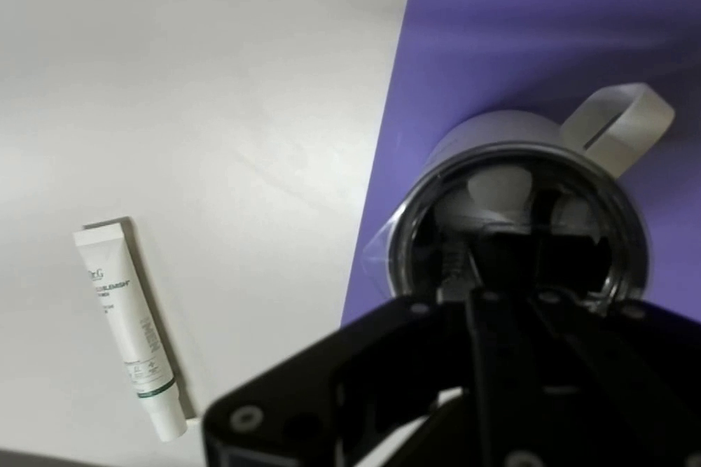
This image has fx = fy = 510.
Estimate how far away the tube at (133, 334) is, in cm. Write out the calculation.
Actual size: about 14.1 cm
Endpoints: (95, 227), (170, 439)
Size in the image = sqrt((170 - 95)^2 + (439 - 227)^2) = 225 px
Depth = focal length * actual size / size in the image = 510 * 14.1 / 225 = 32.0 cm
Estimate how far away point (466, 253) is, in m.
0.17
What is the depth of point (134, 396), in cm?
34.6
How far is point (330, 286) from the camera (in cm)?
29.5
